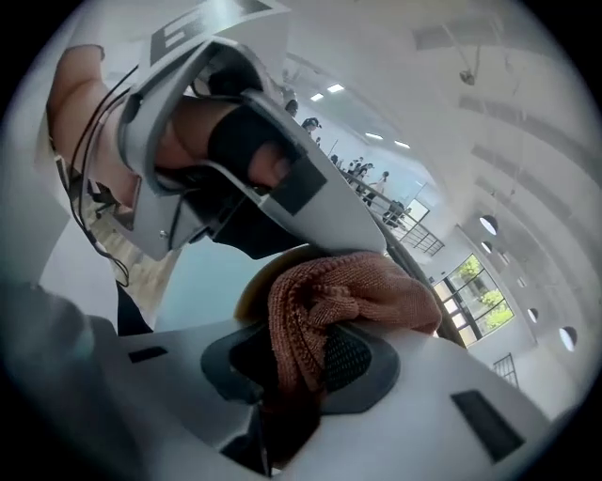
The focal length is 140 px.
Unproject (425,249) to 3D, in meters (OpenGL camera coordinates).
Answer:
(5.236, -0.418, -4.948)

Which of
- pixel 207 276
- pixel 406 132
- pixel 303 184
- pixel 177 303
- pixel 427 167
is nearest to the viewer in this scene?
pixel 303 184

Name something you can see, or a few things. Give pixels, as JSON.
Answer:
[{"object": "bowl", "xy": [247, 290]}]

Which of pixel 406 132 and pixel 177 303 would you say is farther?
pixel 406 132

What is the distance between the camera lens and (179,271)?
1.264 feet

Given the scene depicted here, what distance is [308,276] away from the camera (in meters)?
0.084

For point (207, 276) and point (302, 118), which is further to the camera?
point (302, 118)

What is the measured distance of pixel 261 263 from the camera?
1.742 ft

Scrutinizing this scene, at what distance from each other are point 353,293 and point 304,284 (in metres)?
0.033

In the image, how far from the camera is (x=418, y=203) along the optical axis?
429.8 cm

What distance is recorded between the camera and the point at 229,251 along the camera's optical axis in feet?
1.670

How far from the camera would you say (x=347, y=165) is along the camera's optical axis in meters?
5.757

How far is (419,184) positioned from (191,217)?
20.843 ft

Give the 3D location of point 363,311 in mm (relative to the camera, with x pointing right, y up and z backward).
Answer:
(40, -48, -84)

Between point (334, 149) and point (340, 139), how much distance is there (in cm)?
50.1

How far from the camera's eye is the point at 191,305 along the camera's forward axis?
0.335 m

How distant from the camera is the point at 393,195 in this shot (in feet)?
15.832

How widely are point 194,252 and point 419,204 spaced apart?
618.2 cm
